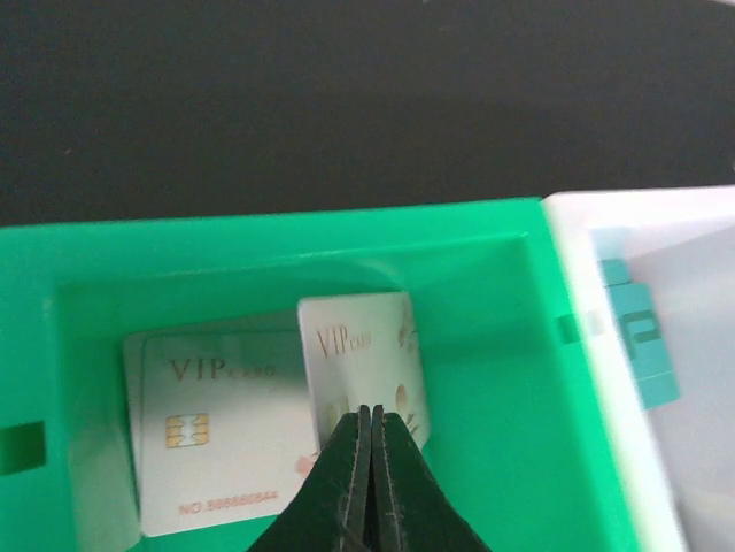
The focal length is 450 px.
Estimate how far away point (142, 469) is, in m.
0.124
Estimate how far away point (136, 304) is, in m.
0.099
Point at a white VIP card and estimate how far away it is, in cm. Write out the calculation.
Pixel: (227, 449)
Edge pixels: (215, 333), (231, 521)
Apparent size = √((231 - 215)² + (521 - 333)²) = 189 px
Real size ≈ 5.5 cm
Depth = focal length · real size / apparent size = 450 · 5.5 / 189 = 13.1 cm
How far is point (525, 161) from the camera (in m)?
0.226
